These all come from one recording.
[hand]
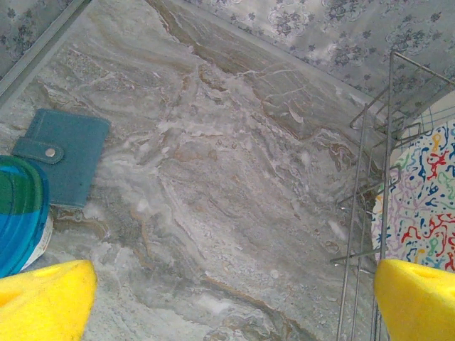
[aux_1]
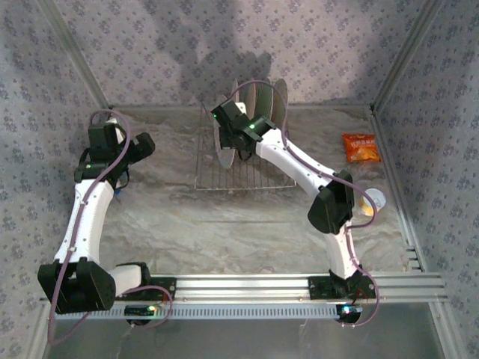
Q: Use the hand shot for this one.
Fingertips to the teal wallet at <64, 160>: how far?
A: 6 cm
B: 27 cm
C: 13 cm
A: B
